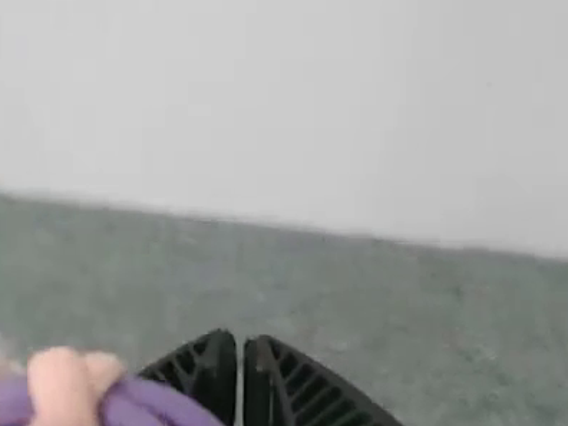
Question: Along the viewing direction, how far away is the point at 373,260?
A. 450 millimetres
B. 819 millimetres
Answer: A. 450 millimetres

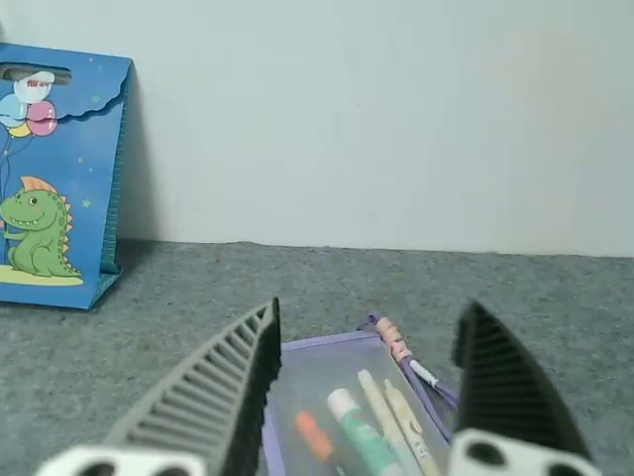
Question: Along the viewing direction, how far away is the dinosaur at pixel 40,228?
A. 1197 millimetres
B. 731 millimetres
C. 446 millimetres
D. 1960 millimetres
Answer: C. 446 millimetres

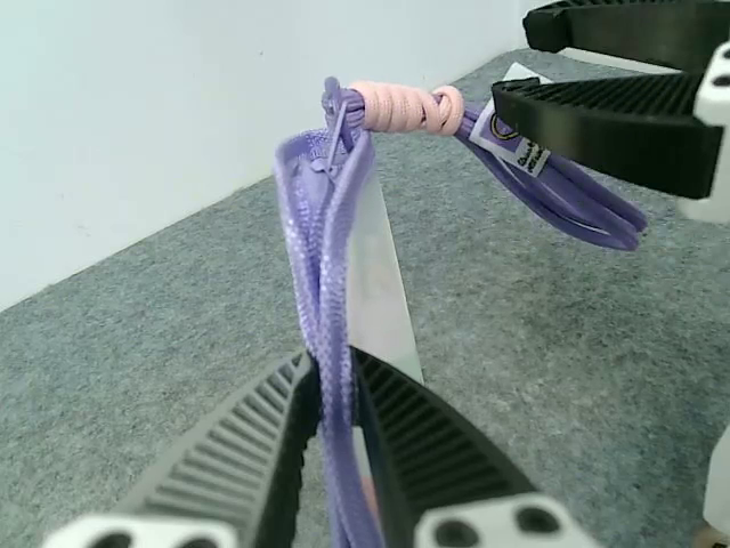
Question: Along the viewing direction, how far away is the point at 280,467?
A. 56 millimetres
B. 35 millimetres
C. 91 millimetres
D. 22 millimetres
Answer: C. 91 millimetres

